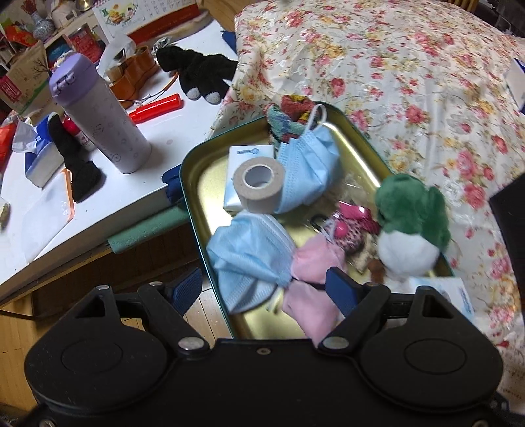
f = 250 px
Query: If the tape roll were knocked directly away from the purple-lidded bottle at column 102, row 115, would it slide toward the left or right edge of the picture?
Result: right
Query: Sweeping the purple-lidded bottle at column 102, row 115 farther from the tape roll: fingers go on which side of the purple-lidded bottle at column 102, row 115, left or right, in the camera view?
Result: right
